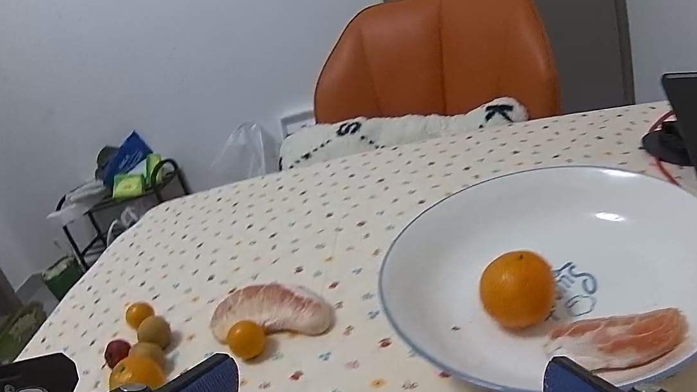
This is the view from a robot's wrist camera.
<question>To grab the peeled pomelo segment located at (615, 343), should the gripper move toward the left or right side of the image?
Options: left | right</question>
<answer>right</answer>
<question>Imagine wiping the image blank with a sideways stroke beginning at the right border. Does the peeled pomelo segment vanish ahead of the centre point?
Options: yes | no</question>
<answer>yes</answer>
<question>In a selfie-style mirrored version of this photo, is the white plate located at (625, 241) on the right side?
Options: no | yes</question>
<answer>no</answer>
